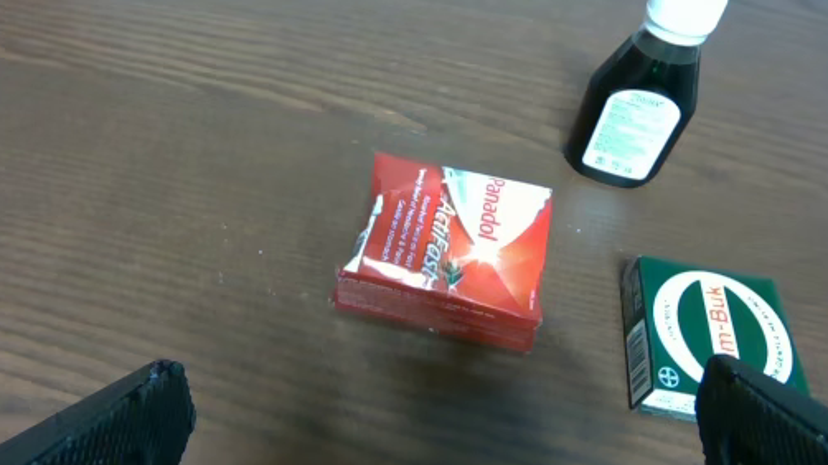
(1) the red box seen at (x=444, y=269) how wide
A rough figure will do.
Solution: 3 in
